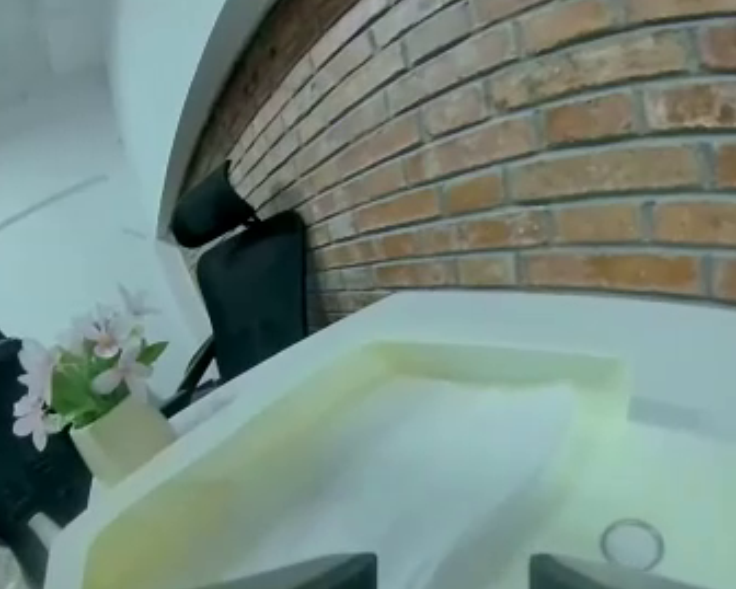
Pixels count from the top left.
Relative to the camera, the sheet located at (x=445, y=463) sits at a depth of 0.181 m.
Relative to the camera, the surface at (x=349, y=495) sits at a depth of 0.183 m.
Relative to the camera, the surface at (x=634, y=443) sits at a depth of 0.136 m.
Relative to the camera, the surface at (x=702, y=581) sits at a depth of 0.053 m.
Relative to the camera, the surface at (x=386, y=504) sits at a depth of 0.166 m.
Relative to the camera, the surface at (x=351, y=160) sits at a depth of 0.682 m.
